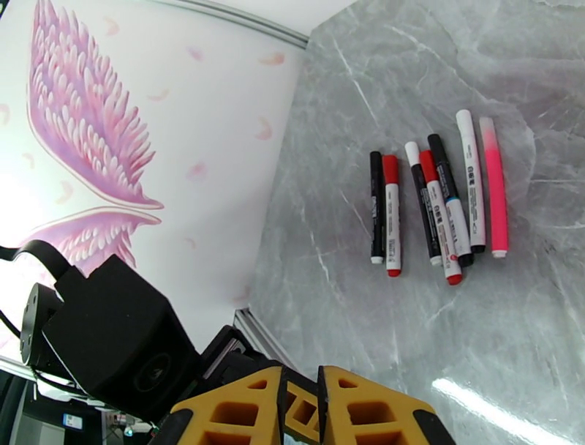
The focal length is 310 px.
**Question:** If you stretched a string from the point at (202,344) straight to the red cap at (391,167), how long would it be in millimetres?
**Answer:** 663 millimetres

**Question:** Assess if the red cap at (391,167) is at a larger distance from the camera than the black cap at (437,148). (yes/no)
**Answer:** Yes

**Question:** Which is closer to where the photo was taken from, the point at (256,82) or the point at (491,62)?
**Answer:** The point at (491,62)

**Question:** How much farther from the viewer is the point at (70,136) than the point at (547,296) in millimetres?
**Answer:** 348 millimetres

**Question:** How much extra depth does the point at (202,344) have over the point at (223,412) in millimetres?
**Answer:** 681 millimetres

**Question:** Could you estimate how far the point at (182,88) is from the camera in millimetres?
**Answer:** 624 millimetres

